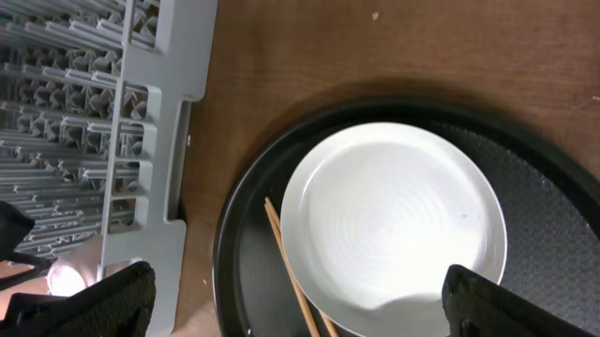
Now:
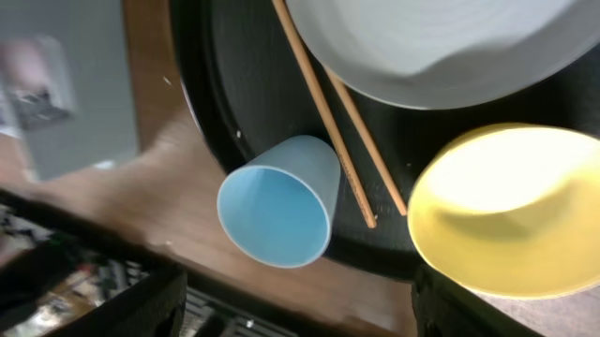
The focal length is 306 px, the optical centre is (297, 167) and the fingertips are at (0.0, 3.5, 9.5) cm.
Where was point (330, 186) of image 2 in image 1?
out of view
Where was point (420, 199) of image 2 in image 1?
out of view
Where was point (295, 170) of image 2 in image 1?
out of view
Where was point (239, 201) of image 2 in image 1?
out of view
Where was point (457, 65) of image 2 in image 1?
[398, 310]
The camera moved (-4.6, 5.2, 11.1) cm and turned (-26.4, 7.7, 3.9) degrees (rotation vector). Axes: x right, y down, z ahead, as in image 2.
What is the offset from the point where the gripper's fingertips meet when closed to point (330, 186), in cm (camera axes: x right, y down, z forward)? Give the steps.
In image 1: out of view, so can't triangulate
Depth by eye ~ 21.1 cm
Right of the camera = (x - centre x) * depth / focal length = (330 - 297) * 21.1 / 306 = 2.3 cm
Down from the camera = (y - centre y) * depth / focal length = (186 - 167) * 21.1 / 306 = 1.3 cm
Offset = (right, down, depth) - fingertips = (2.3, 1.3, 21.1) - (0.0, 3.5, 9.5) = (2.3, -2.2, 11.6) cm
Would closing now pinch that exact spot? no
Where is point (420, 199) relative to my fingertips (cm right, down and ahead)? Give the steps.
In image 1: out of view, so can't triangulate
Depth by eye ~ 21.2 cm
Right of the camera = (x - centre x) * depth / focal length = (420 - 297) * 21.2 / 306 = 8.5 cm
Down from the camera = (y - centre y) * depth / focal length = (199 - 167) * 21.2 / 306 = 2.2 cm
Offset = (right, down, depth) - fingertips = (8.5, 2.2, 21.2) - (0.0, 3.5, 9.5) = (8.5, -1.3, 11.7) cm
Would closing now pinch that exact spot? no
